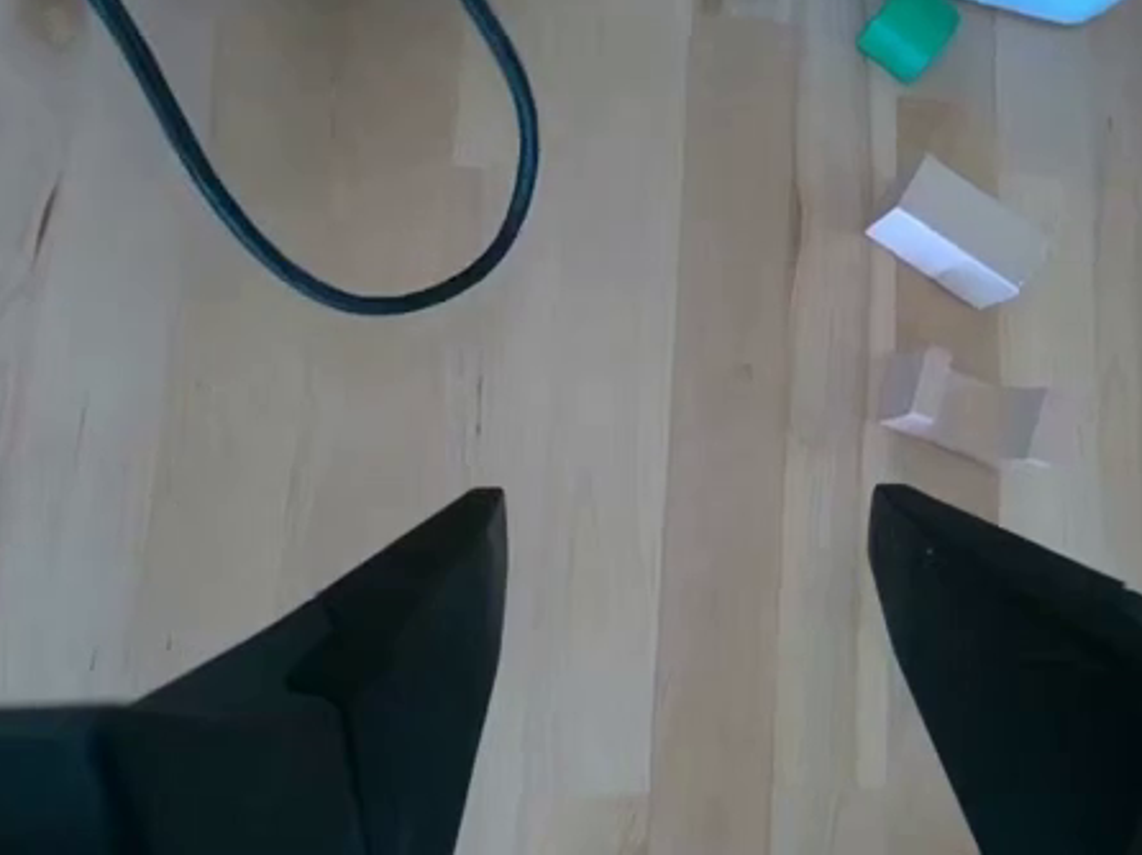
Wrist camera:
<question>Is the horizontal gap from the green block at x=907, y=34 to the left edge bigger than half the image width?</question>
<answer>yes</answer>
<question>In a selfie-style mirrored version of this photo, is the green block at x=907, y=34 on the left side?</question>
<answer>yes</answer>
